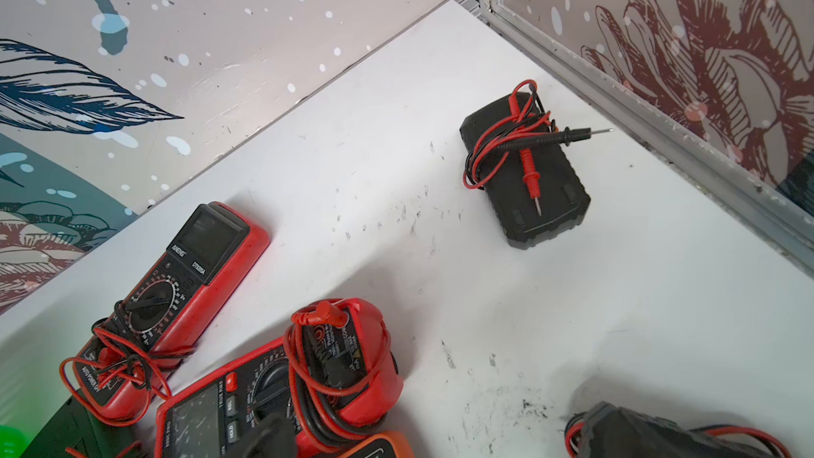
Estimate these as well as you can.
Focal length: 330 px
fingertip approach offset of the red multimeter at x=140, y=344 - 152 mm
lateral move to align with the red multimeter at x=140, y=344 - left 267 mm
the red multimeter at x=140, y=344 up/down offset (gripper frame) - down 113 mm
